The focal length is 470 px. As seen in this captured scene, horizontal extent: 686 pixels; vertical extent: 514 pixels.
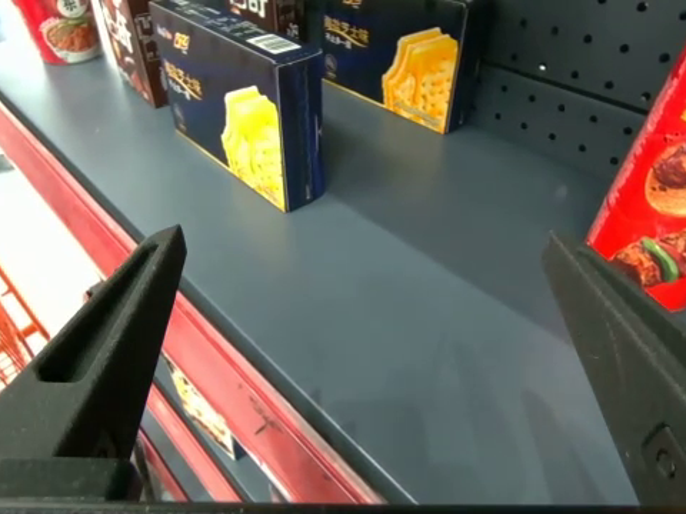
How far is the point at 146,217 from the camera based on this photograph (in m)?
0.31

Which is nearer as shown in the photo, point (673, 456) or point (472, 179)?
point (673, 456)

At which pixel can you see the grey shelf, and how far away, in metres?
(452, 329), 0.253 metres

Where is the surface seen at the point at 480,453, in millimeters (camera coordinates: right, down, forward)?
(61, 87, 210)

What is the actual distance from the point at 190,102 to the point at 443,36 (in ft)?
0.63

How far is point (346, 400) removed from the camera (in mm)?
227

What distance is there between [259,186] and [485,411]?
199 millimetres

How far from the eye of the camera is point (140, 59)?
1.260ft

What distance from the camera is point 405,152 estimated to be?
14.38 inches

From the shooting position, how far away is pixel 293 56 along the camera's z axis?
25.0 cm

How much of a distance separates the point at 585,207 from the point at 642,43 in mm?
112

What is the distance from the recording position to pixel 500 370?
9.31 inches

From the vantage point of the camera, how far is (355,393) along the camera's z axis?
22.9 cm

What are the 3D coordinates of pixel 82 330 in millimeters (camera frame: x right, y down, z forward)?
(-48, 13, 85)

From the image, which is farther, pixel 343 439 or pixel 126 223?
pixel 126 223

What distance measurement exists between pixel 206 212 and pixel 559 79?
0.27 m

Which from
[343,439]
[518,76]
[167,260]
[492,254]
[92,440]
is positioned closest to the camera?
[92,440]

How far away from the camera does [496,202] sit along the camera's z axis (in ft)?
1.06
